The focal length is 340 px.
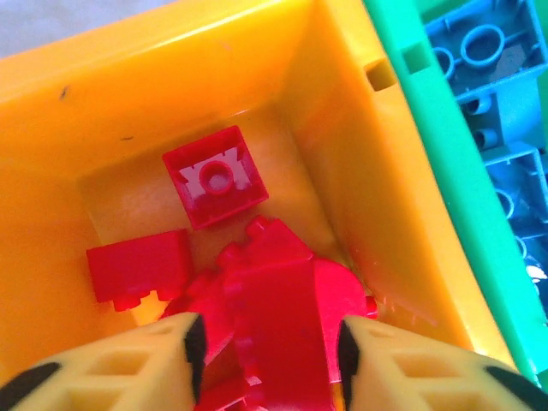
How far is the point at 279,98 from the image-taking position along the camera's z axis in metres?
0.150

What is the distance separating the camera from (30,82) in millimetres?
79

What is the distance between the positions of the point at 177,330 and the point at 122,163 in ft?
0.319

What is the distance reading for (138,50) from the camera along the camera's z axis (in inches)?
3.25

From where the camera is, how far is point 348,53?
0.284 ft

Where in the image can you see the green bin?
(441, 145)

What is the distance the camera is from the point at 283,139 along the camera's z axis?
157 millimetres

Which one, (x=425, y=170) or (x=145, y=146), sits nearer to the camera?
(x=425, y=170)

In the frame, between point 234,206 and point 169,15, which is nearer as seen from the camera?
point 169,15

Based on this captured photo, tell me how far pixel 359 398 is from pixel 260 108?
0.399 feet

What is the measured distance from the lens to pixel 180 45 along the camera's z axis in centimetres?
8.6

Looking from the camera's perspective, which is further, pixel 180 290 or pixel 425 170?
pixel 180 290

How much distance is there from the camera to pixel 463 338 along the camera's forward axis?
8.8cm

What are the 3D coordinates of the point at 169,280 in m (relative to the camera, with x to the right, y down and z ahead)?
(-0.039, 0.028, 0.133)

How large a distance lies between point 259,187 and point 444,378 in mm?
94

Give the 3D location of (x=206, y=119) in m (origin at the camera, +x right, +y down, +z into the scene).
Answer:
(-0.027, -0.038, 0.146)

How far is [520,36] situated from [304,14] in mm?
84

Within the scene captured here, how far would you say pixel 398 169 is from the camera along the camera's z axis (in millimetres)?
86
